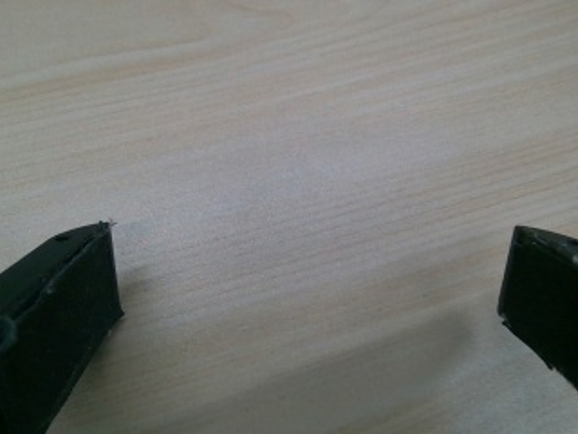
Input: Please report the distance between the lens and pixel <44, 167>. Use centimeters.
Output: 11 cm
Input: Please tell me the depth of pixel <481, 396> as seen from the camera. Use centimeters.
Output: 10 cm
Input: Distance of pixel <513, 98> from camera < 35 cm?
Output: yes
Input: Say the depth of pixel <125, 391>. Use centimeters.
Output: 9 cm
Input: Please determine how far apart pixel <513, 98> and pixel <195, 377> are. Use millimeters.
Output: 138 mm
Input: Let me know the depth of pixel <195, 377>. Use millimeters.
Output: 93 mm
